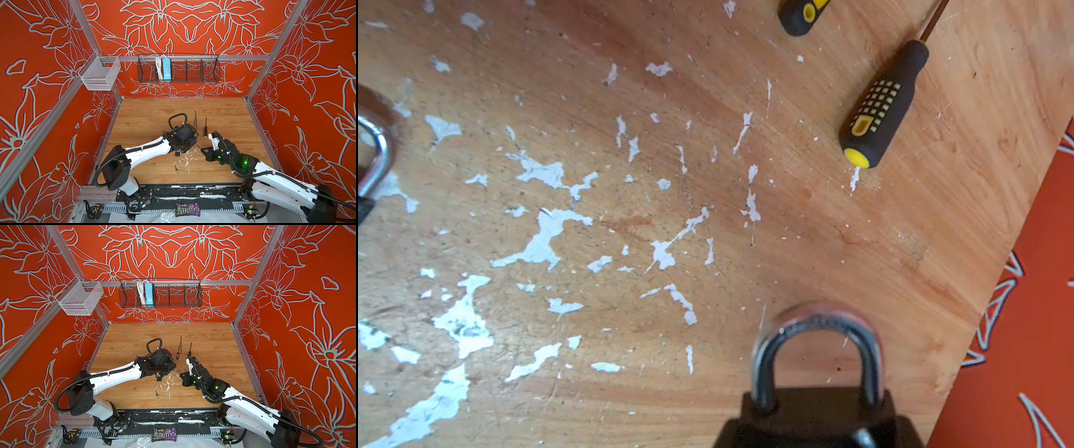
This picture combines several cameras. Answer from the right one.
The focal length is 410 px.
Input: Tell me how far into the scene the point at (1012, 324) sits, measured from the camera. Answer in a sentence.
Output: Relative to the camera, the point at (1012, 324) sits at a depth of 540 millimeters.
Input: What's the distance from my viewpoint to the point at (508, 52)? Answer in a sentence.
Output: From where the picture was taken, the point at (508, 52) is about 167 millimeters away.
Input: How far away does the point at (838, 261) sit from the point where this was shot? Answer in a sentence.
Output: The point at (838, 261) lies at roughly 302 millimeters from the camera.
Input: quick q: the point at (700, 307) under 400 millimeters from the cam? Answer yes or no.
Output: yes
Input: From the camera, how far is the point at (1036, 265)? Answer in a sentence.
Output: The point at (1036, 265) lies at roughly 533 millimeters from the camera.
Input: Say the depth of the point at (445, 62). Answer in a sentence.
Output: The range from the camera to the point at (445, 62) is 161 millimeters.
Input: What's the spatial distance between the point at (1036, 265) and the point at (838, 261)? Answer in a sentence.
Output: In the real scene, the point at (1036, 265) and the point at (838, 261) are separated by 452 millimeters, point to point.
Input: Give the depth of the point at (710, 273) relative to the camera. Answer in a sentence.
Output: Seen from the camera, the point at (710, 273) lies at a depth of 244 millimeters.
